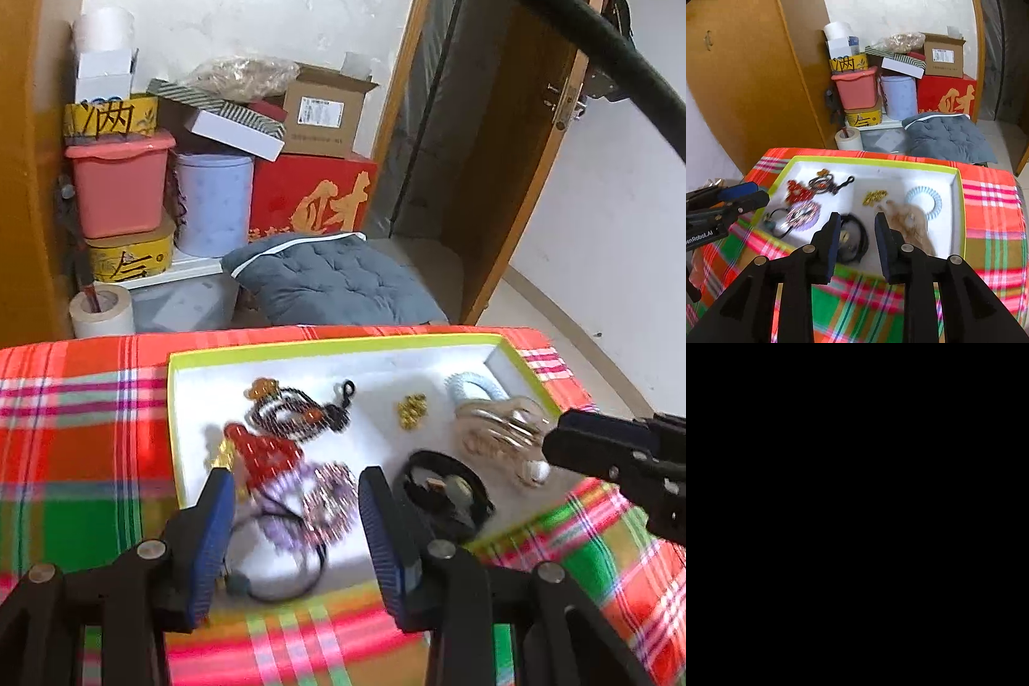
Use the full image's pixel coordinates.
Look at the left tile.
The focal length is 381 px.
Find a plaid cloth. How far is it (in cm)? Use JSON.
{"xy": [58, 472], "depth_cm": 18.3}
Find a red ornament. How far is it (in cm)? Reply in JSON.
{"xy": [264, 450], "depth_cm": 19.9}
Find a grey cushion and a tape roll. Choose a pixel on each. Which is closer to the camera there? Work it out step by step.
Grey cushion: at (329, 281), depth: about 76.7 cm
Tape roll: at (108, 313), depth: about 67.6 cm
Comparison: 67.6 < 76.7
Answer: tape roll
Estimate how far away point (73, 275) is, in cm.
68.0
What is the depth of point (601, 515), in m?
0.224
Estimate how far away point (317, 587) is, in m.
0.169
